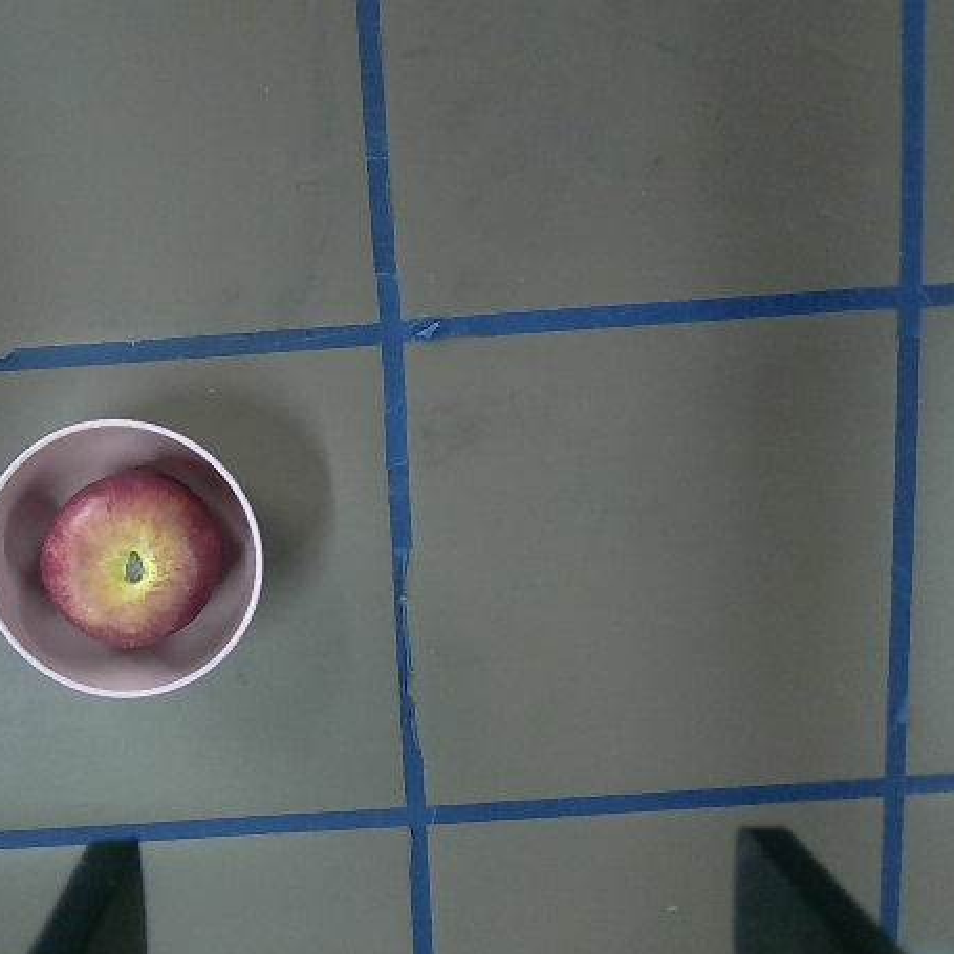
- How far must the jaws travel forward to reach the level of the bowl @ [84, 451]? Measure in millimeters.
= 272
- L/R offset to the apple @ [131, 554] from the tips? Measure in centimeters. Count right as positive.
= -10.7
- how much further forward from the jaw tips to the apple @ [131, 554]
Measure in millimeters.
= 235
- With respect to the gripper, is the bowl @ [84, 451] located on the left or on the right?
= left
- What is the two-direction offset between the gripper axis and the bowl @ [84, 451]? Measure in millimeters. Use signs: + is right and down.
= [-135, -54]
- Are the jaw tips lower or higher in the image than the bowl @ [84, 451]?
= lower
